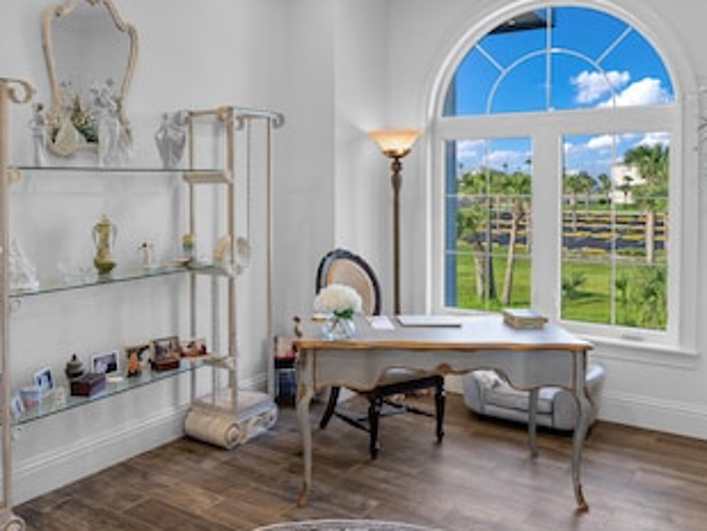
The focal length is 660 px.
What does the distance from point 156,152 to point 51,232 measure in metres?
0.80

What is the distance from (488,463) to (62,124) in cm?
280

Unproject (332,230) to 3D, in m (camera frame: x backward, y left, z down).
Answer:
(-4.54, 0.16, -0.26)

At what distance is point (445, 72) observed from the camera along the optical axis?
494cm

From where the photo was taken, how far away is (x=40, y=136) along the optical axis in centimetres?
290

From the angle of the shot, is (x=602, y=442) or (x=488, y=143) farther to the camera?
(x=488, y=143)

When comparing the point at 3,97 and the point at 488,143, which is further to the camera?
the point at 488,143

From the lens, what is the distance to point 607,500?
11.0 ft

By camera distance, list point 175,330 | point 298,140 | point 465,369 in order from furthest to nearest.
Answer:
point 298,140 > point 175,330 > point 465,369

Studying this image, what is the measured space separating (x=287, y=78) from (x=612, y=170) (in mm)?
2259

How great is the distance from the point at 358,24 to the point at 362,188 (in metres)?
1.19

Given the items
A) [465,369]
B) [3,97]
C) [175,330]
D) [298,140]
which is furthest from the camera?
[298,140]

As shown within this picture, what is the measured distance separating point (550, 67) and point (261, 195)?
2.16 m

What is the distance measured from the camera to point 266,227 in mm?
4418

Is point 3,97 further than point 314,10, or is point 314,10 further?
point 314,10

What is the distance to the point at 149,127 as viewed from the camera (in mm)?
3546

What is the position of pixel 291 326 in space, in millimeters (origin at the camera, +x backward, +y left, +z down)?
(-4692, 458, 411)

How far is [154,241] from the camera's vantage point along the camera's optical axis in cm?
365

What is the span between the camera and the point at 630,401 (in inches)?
174

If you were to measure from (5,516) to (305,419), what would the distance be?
129 centimetres

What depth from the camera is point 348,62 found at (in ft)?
15.1

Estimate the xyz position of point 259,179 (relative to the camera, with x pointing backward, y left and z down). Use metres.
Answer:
(-4.39, 0.65, -0.59)

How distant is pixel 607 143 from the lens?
4.49m
